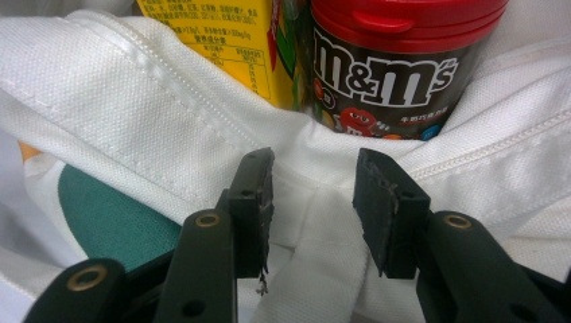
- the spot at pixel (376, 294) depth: 3.9 in
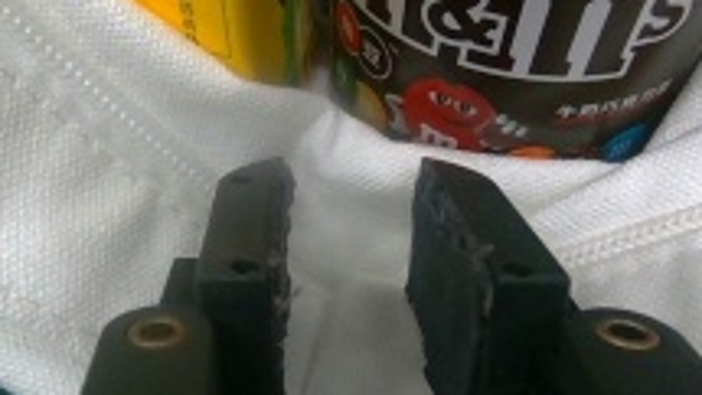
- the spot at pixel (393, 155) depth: 4.7 in
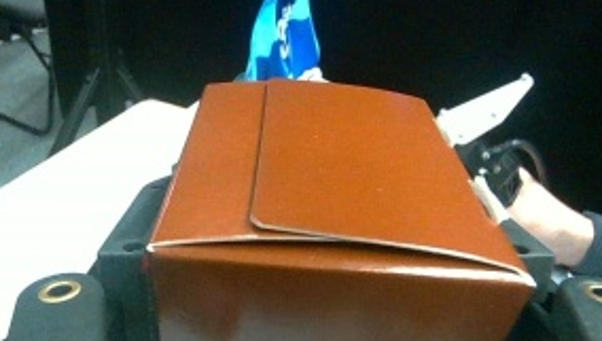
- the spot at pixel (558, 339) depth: 2.8 in
